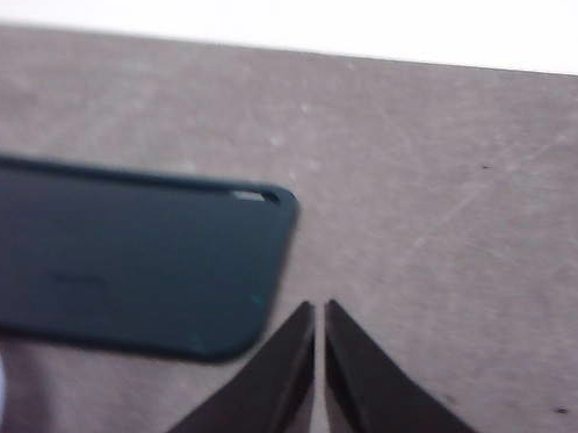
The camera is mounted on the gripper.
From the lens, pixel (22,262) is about 326 mm away.
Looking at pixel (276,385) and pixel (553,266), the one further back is pixel (553,266).
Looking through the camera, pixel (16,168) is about 414 mm away.
